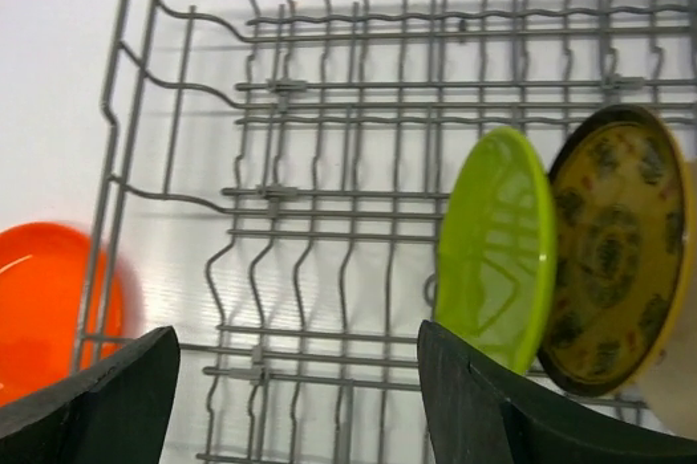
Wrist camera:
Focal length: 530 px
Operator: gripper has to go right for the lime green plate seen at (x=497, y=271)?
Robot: yep
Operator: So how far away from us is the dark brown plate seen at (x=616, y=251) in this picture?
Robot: 265mm
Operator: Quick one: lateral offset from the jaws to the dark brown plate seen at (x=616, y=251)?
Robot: 159mm to the right
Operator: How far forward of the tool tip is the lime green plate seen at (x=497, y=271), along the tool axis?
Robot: 86mm
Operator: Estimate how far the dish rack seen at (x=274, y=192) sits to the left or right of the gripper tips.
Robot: 24mm to the left
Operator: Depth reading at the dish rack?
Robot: 377mm
